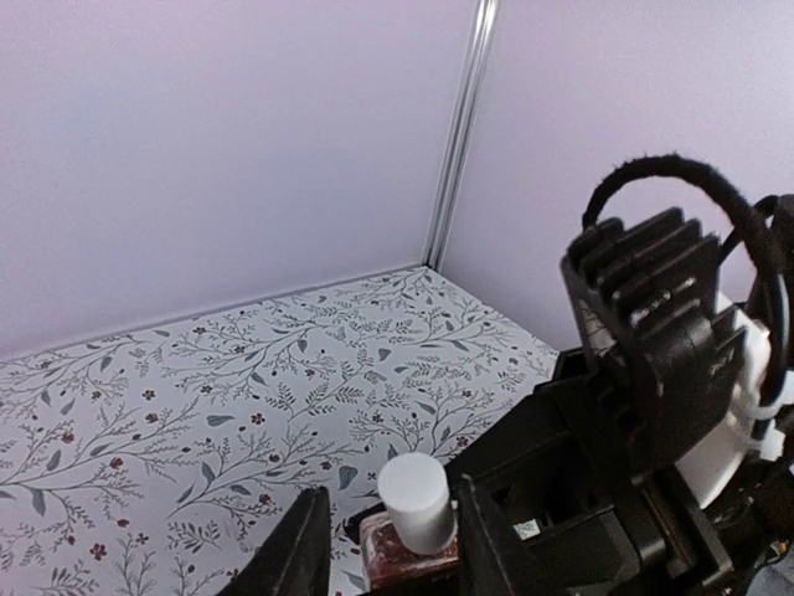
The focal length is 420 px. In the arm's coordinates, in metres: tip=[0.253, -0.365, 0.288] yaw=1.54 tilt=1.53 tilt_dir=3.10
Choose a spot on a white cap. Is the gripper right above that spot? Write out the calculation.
White cap: at (414, 499)
Spot straight below the gripper: (394, 506)
Gap right in the picture: about 0.002 m
Gap up in the picture: about -0.005 m
Picture right, in the arm's axes = (cos(yaw), sin(yaw)) = (cos(1.54), sin(1.54)) = (0.031, 1.000)
Picture up, in the arm's axes = (-sin(yaw), cos(yaw)) = (-1.000, 0.031)
Move = gap right * picture right + gap up * picture up = 0.002 * (0.031, 1.000) + (-0.005) * (-1.000, 0.031) = (0.005, 0.002) m
Goal = tip + move = (0.253, -0.365) + (0.005, 0.002) = (0.258, -0.363) m
Distance to move = sqrt(0.005^2 + 0.002^2) = 0.005 m
Lined up (within 0.02 m)? 0.005 < 0.02, so yes
